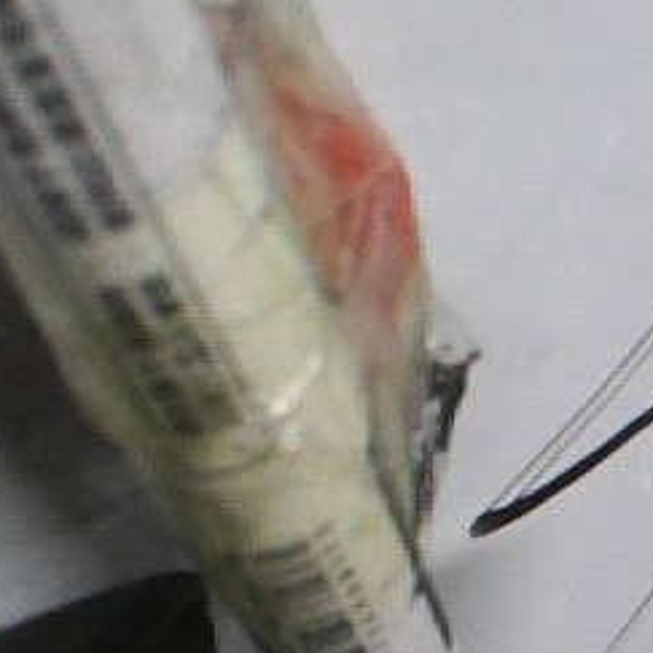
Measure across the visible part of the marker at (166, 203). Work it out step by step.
True size ≈ 1.9 cm
Endpoints: (21, 292), (260, 146)
Apparent size = √((260 − 21)² + (292 − 146)²) = 280 px
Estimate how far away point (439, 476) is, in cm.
16.7
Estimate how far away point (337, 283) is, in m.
0.115
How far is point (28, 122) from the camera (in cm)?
8.0
